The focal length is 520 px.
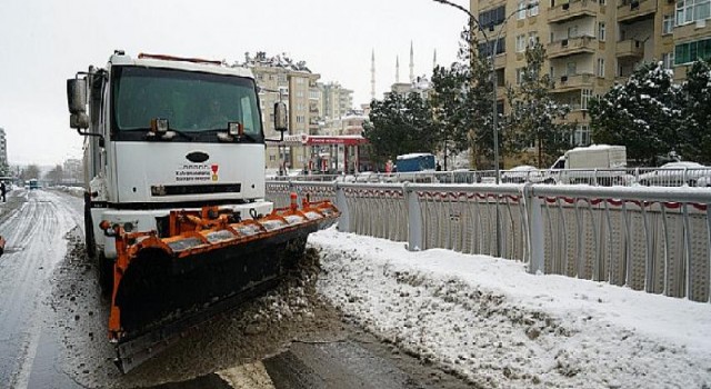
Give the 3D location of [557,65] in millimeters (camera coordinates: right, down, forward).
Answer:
(17027, -10929, 44000)

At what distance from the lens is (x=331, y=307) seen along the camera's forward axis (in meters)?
6.48

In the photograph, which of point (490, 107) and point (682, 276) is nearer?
point (682, 276)

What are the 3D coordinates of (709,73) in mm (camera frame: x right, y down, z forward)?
(18345, -6250, 27016)

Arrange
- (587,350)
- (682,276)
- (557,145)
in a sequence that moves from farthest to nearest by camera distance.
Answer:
(557,145) > (682,276) > (587,350)

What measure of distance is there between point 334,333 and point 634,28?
47680 mm

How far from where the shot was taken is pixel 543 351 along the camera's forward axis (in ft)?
14.7

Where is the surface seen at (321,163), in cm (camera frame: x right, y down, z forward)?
(-365, -329, 5606)

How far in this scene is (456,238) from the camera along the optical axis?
7.72m

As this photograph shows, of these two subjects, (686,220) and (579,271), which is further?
(579,271)

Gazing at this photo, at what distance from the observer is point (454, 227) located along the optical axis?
25.4 ft

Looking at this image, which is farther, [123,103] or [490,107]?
[490,107]

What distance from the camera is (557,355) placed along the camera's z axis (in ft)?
14.3

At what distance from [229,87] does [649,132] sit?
28886mm

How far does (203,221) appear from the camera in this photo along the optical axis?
19.0 ft

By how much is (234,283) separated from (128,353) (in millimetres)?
1599

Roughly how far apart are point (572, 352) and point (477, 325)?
1.09m

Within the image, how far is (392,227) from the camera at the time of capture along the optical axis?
362 inches

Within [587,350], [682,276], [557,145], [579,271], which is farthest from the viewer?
[557,145]

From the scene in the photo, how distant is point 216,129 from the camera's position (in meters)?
6.83

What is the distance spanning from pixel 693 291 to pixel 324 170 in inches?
1701

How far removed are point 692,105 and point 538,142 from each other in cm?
956

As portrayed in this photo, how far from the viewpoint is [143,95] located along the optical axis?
6422 mm
